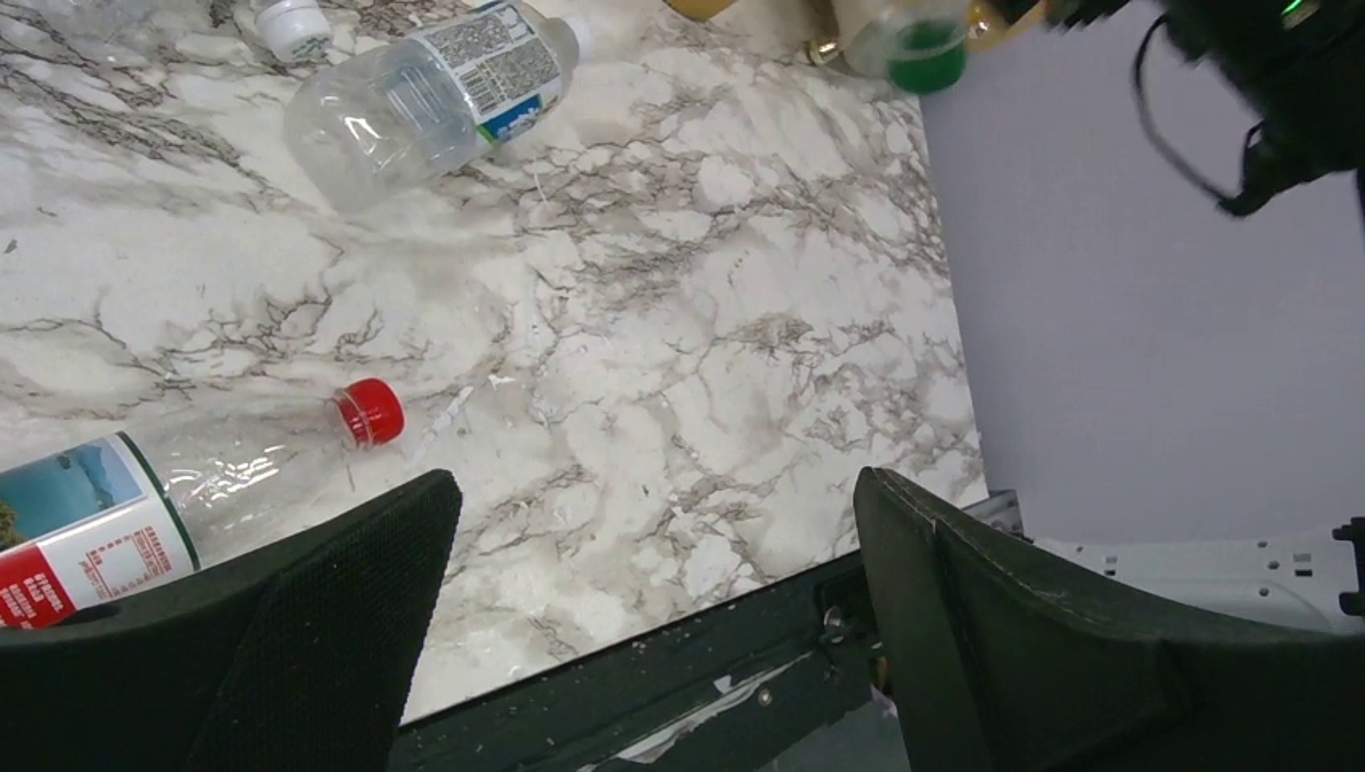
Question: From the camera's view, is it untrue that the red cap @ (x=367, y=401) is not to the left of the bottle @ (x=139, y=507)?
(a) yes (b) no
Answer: (b) no

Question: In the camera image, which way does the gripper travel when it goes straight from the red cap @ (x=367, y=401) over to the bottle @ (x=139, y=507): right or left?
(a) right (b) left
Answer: (b) left

